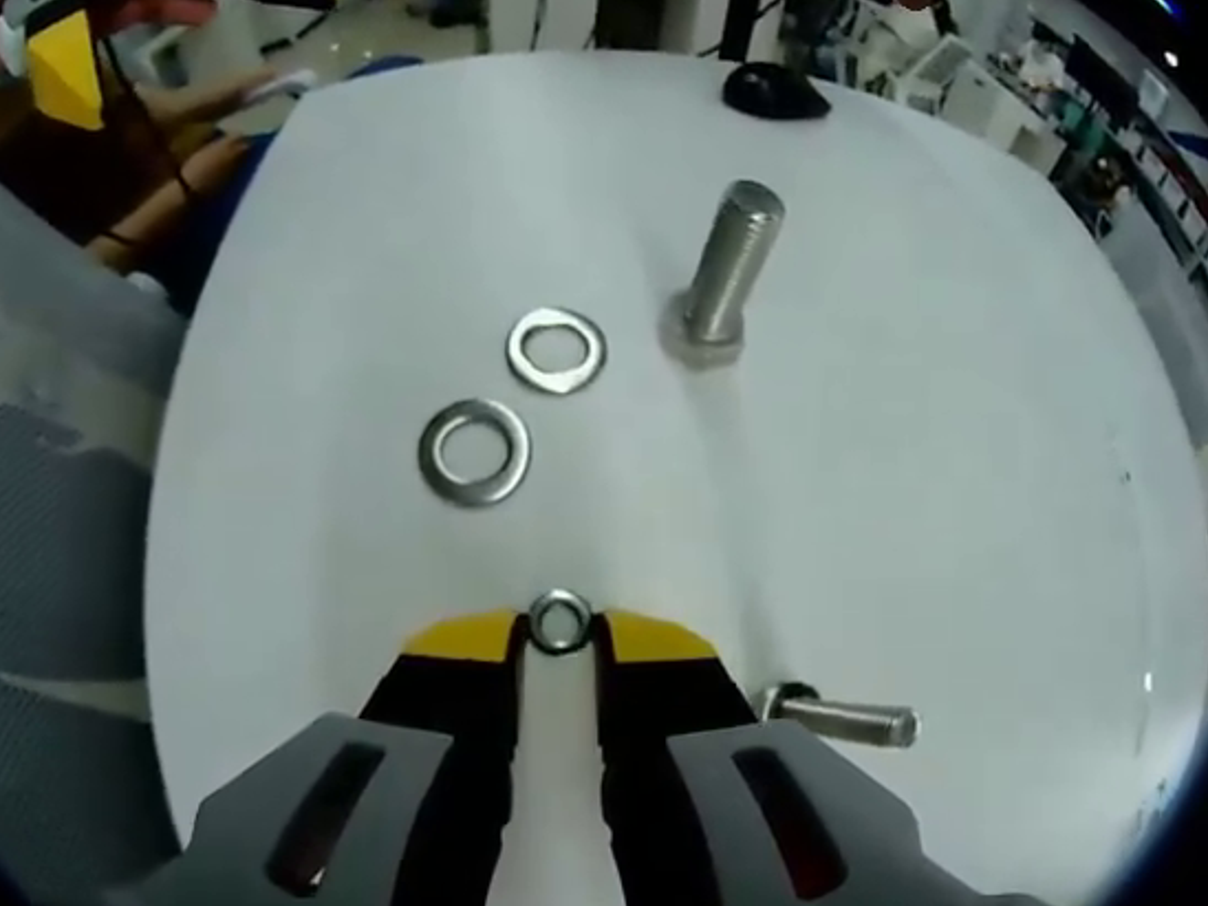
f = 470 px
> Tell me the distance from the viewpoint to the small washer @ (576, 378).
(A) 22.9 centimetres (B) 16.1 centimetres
(B)
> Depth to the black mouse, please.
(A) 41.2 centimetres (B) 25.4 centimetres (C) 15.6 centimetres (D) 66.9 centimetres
(B)
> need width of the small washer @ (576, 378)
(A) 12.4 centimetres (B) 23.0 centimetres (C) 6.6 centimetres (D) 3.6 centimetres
(D)
